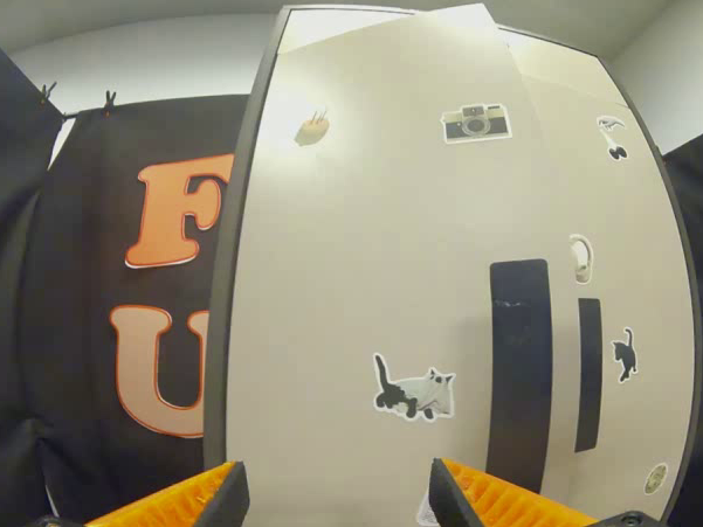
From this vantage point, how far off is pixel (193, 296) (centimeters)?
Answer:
About 72.8 centimeters.
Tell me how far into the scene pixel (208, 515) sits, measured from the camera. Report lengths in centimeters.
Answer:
About 8.5 centimeters.
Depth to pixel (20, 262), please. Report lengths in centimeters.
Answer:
About 61.2 centimeters.
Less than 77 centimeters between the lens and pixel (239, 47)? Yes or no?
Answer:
No.
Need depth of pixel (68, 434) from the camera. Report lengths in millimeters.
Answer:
About 561 millimeters.
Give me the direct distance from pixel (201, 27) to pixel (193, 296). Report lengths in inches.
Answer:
About 79.8 inches.
